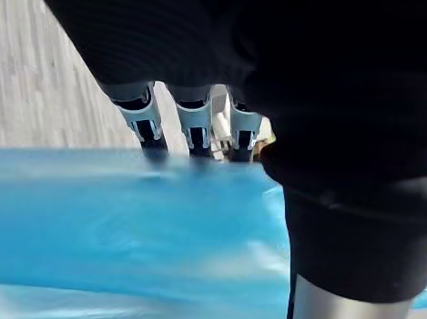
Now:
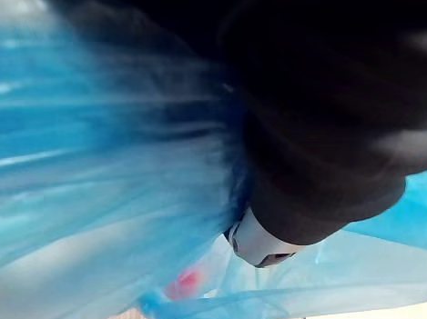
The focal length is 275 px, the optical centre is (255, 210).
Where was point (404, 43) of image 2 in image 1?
on the gripper
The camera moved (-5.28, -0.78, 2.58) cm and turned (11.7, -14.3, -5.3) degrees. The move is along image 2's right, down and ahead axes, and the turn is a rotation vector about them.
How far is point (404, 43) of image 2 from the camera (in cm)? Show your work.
In image 1: it moves with the camera, so can't triangulate
Depth by eye ~ 5.2 cm
